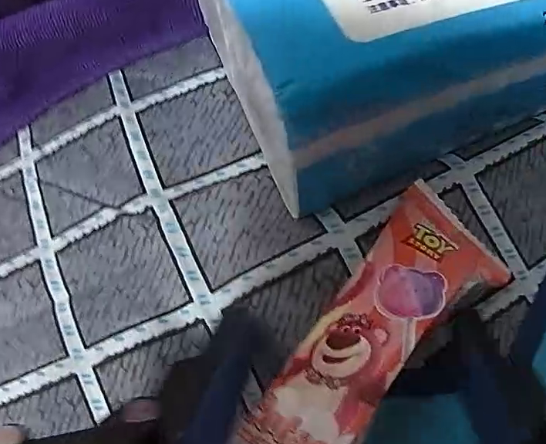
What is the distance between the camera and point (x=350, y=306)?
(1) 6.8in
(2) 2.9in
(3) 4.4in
3
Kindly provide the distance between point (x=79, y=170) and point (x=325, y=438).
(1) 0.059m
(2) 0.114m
2
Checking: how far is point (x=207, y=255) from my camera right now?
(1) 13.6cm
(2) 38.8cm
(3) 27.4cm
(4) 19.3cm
1
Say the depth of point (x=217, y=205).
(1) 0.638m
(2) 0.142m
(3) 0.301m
2
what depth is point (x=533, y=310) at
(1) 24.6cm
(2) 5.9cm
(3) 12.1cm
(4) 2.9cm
3
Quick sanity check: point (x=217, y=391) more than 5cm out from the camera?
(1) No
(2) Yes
2
